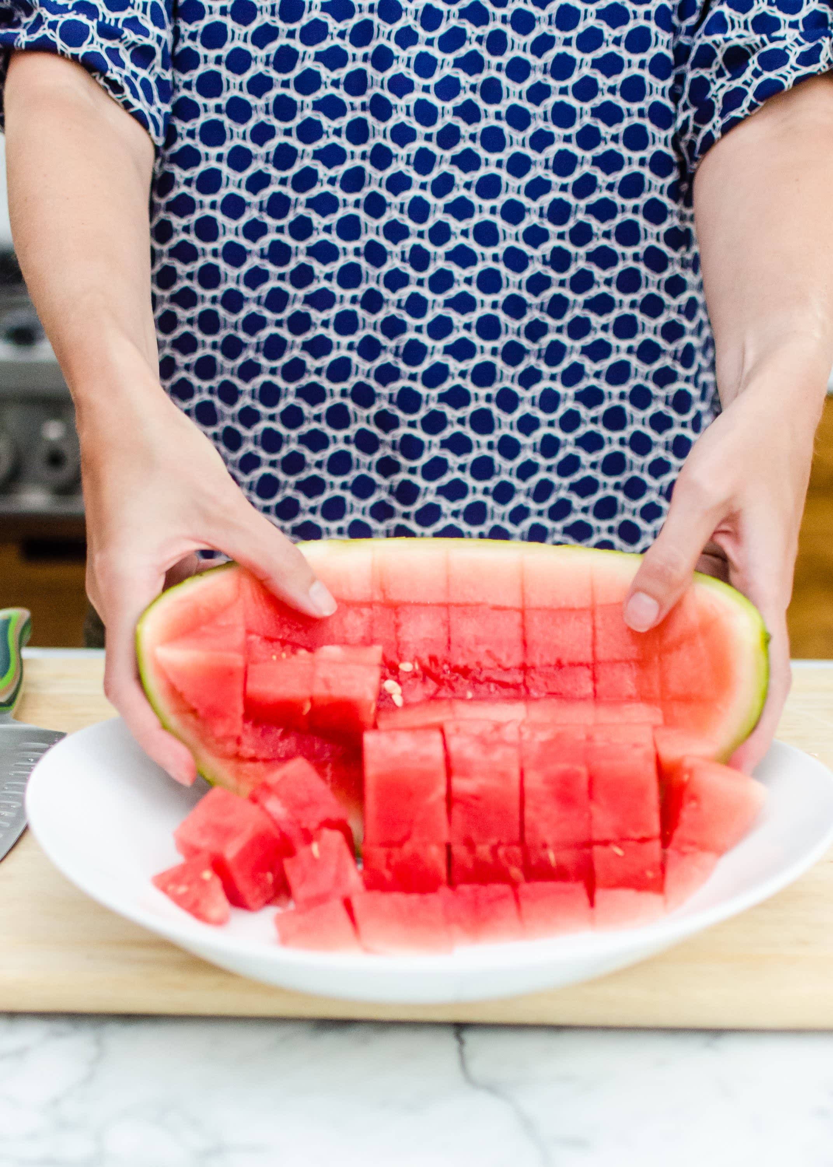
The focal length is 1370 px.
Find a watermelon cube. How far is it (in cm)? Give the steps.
Pixel: (483, 782)
Edge pixels: (480, 721), (488, 841)
Span in the image = √((488 − 480)² + (841 − 721)²) = 120 px
Real span ≈ 4.4 cm
Depth = focal length × real span ÷ span in the image = 1370 × 4.4 ÷ 120 = 50.2 cm
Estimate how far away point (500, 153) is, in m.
0.766
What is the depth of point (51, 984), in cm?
48.3
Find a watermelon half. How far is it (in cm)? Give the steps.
Pixel: (440, 656)
Edge pixels: (141, 665), (767, 637)
Span in the image = √((767 − 141)² + (665 − 637)²) = 627 px
Real span ≈ 26.2 cm
Depth = focal length × real span ÷ span in the image = 1370 × 26.2 ÷ 627 = 57.2 cm
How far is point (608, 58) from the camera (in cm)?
75.2
